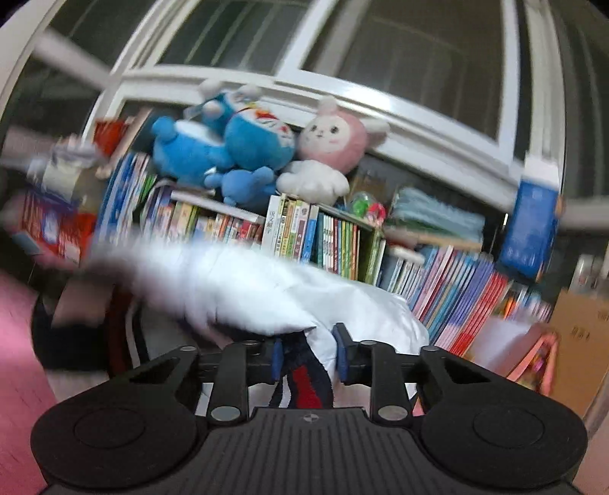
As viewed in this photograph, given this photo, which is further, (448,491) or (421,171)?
(421,171)

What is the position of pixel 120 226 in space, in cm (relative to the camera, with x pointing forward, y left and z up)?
(50.9, 40.3, 7.9)

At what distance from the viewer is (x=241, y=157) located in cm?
52.3

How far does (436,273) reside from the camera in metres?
0.499

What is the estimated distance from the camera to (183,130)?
504mm

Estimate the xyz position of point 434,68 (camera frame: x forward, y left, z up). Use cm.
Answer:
(64.9, -37.0, 58.4)

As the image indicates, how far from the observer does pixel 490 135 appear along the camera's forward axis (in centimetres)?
60.6

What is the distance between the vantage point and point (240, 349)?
0.090 meters

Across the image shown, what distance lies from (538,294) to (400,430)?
587mm

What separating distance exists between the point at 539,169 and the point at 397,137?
0.350m

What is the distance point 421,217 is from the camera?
21.28 inches

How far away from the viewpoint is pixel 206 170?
0.533m

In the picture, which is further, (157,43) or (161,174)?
(157,43)

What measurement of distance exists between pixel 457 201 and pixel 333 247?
35.6cm

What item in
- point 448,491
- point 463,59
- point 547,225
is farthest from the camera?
point 463,59

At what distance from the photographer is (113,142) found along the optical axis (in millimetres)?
500

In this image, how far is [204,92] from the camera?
1.563 feet

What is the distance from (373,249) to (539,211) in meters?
0.368

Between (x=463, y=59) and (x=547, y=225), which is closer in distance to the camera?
(x=547, y=225)

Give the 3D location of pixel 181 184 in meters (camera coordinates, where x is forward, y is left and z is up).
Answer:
(0.523, 0.261, 0.161)

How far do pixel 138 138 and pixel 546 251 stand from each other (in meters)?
0.877

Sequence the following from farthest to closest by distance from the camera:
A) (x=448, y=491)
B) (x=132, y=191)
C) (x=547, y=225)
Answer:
1. (x=132, y=191)
2. (x=547, y=225)
3. (x=448, y=491)

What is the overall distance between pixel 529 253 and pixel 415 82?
1.819ft
